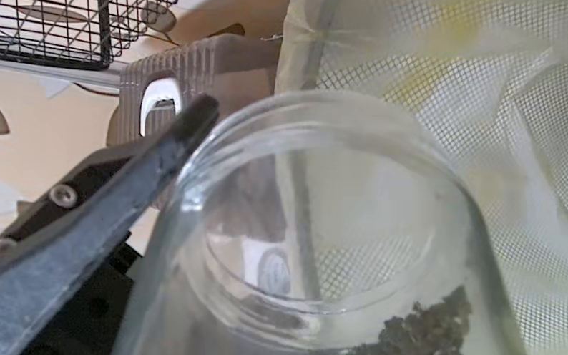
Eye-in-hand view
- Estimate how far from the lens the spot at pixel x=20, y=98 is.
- 0.783 m
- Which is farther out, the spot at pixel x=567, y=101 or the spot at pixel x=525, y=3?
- The spot at pixel x=567, y=101
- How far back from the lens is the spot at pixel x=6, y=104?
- 0.772 m
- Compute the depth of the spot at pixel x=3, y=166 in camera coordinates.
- 0.754 m
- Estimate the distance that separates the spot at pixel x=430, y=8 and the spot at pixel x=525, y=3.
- 0.057 m
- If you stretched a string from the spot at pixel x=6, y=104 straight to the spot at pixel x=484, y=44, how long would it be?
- 0.725 m
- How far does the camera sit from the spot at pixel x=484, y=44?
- 0.287 m
